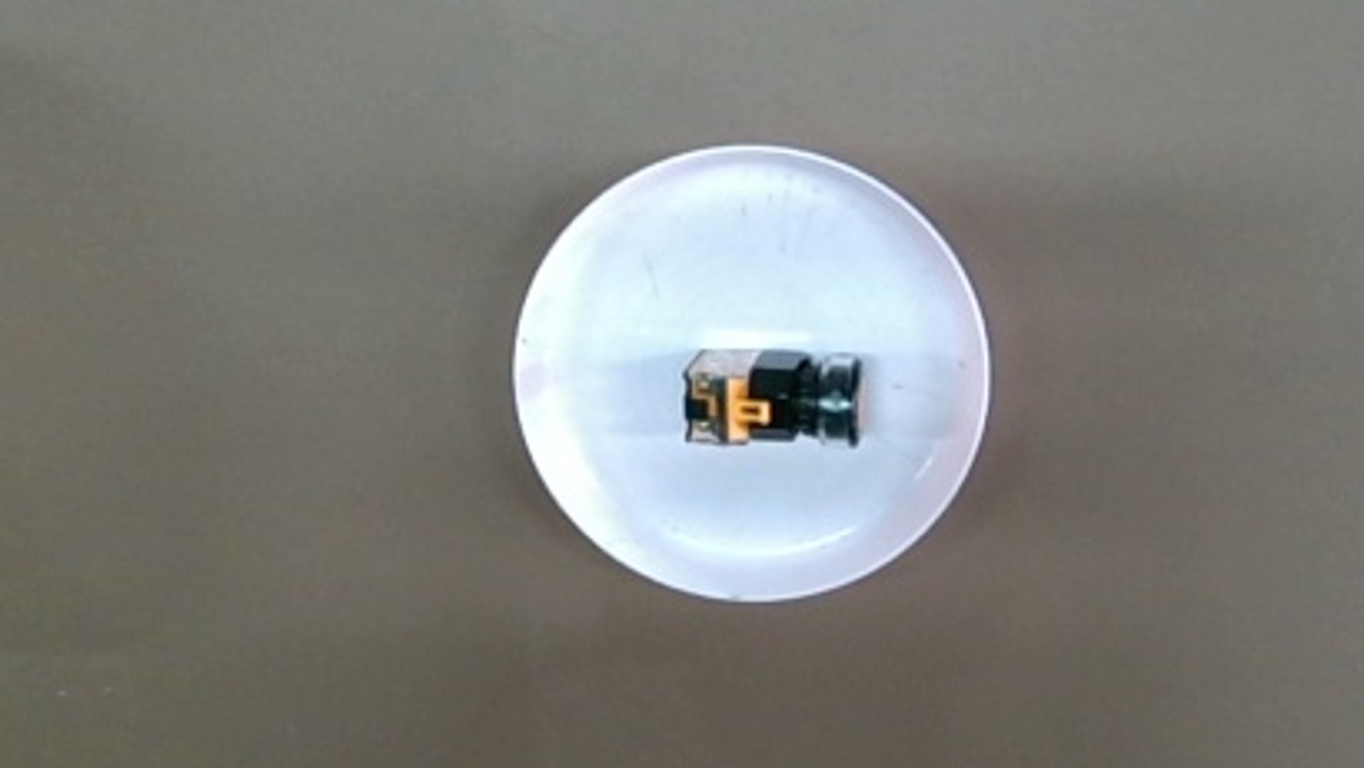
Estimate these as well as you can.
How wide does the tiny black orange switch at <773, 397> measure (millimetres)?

Looks like 34 millimetres.

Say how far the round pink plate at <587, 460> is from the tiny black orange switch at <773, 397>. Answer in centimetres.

I'd say 9 centimetres.

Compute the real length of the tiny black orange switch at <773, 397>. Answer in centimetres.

close to 6 centimetres

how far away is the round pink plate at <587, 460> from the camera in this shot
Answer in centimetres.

It's roughly 53 centimetres from the lens.

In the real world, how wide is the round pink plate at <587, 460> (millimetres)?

Approximately 186 millimetres.

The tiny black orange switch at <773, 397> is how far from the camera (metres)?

That's 0.48 metres.

